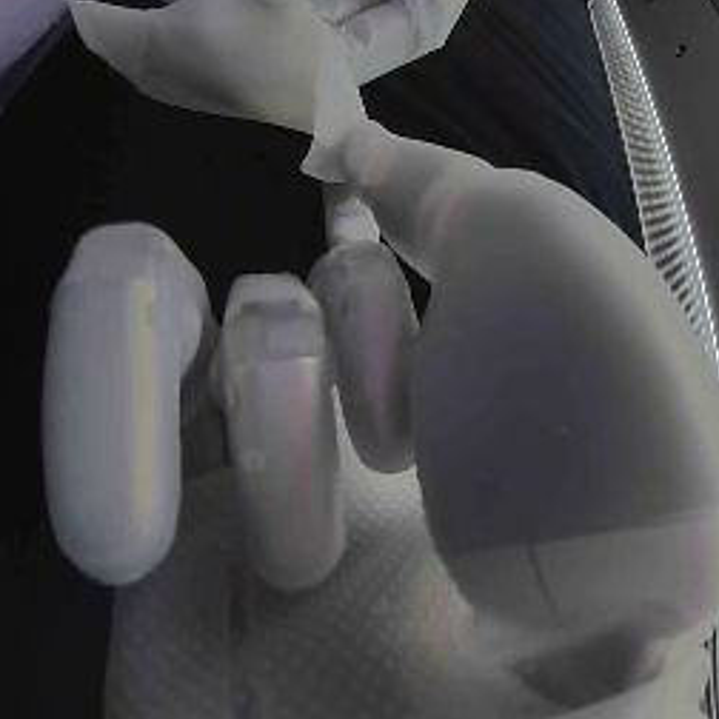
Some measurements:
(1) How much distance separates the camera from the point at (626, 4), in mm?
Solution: Estimated at 1536 millimeters.
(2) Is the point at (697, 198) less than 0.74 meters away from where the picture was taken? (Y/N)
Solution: N
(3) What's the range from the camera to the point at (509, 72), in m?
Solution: It's about 1.159 meters away.
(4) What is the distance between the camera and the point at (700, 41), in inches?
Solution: Maybe 41.2 inches.
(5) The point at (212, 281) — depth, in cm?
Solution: About 61.5 centimeters from the camera.
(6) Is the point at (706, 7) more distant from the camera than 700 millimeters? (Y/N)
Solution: Y
